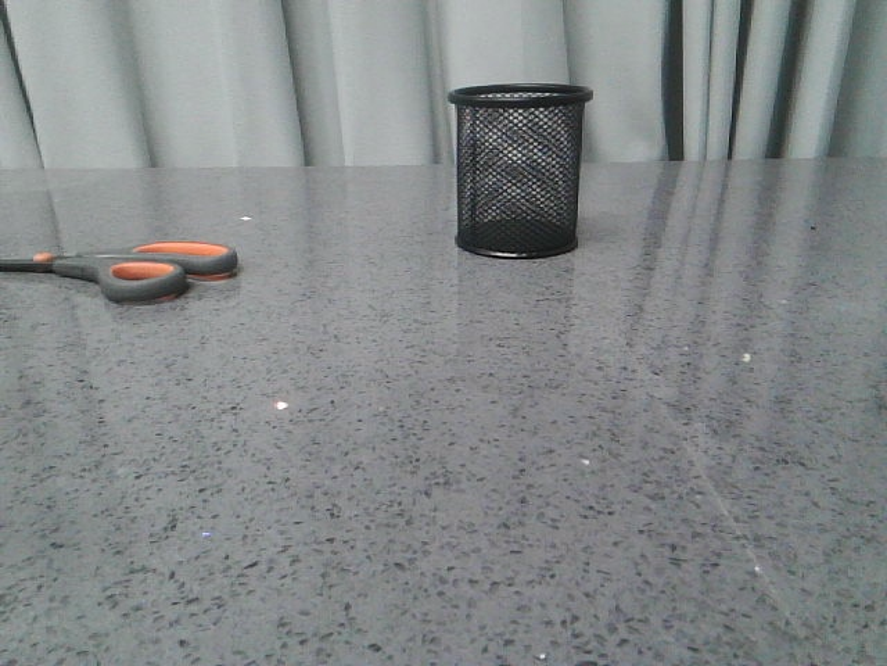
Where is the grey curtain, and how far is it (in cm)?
(172, 82), 71.5 cm
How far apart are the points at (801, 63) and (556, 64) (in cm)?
26.6
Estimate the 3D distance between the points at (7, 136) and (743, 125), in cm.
76.3
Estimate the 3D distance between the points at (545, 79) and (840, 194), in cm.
38.4
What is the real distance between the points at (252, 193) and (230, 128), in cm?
8.0
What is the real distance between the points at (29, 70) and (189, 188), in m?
0.180
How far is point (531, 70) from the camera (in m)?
0.661
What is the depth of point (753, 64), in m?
0.699
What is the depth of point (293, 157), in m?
0.703
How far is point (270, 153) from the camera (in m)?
0.697
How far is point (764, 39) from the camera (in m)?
0.687
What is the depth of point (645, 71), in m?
0.702
